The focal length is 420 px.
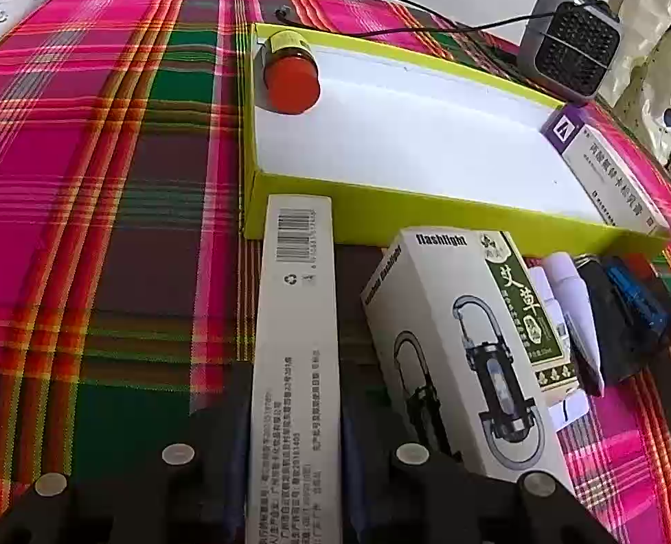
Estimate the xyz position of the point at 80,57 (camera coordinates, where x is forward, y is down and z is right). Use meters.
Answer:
(0.220, -0.147, -0.171)

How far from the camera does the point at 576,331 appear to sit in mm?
159

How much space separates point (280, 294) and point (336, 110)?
158 mm

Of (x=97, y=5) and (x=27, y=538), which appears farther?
(x=97, y=5)

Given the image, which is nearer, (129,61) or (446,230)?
(446,230)

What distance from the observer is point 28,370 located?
0.11m

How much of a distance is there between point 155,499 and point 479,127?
29.1cm

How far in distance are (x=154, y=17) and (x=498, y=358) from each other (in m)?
0.36

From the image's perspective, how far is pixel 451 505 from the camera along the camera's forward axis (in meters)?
0.07

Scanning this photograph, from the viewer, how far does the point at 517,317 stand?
0.445ft

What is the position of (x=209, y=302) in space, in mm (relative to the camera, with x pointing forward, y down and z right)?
(144, 11, -44)

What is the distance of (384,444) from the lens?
8.5cm

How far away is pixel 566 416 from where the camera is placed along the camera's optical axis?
153 millimetres

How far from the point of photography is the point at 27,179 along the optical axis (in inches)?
5.96

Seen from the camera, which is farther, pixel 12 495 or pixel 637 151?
pixel 637 151

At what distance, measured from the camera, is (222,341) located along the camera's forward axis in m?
0.14

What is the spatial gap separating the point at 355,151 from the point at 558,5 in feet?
1.16
